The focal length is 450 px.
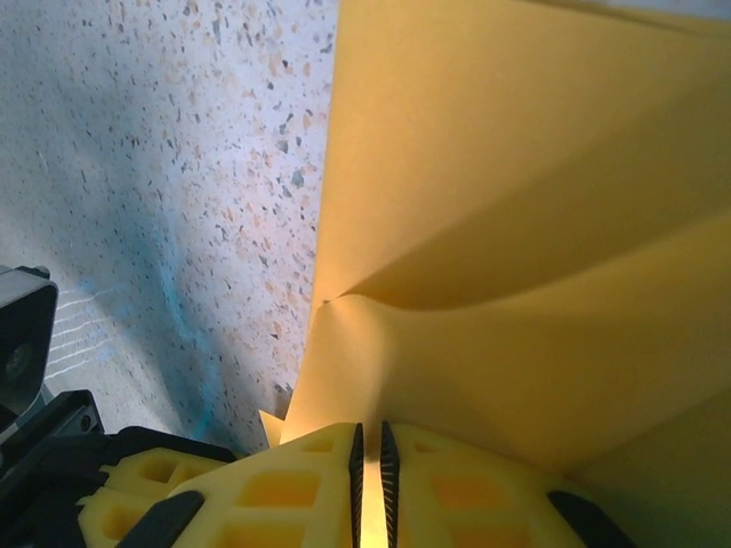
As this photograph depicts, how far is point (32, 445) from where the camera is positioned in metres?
0.148

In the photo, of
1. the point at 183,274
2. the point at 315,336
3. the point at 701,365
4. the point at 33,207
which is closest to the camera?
the point at 701,365

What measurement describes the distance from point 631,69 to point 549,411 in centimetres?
4.4

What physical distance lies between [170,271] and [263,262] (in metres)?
0.059

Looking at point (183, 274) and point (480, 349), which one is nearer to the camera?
point (480, 349)

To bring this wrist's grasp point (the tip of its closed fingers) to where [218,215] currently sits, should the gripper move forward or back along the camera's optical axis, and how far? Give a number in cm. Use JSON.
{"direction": "forward", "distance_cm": 2.2}

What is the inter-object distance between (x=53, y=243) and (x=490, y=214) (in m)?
0.287

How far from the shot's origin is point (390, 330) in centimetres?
7.9

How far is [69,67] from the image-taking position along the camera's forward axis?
0.155 meters

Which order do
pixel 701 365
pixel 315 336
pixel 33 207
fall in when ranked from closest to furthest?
pixel 701 365 < pixel 315 336 < pixel 33 207

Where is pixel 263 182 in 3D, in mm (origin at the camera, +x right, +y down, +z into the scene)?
(-23, -21, 97)

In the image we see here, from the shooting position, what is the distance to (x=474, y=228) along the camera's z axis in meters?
0.063

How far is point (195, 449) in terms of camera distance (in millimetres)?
150

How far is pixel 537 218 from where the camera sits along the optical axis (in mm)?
56

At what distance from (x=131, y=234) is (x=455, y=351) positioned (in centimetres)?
14.0

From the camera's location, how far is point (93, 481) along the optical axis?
5.07 inches

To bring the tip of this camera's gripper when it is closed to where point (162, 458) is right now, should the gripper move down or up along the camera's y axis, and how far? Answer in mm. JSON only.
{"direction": "down", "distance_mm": 24}

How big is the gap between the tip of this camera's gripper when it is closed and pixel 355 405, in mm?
9

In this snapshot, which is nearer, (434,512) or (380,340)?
(434,512)

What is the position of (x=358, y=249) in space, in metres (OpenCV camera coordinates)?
(-0.002, -0.005, 0.080)

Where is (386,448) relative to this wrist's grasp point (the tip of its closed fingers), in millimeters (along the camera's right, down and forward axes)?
(2, -4, -12)

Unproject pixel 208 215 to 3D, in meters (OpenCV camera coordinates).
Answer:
(-0.042, -0.017, 0.119)

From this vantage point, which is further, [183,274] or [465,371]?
[183,274]

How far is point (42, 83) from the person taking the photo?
7.12 inches

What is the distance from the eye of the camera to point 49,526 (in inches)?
4.55

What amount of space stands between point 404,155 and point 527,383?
0.124 ft

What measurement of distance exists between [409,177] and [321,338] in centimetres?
4.3
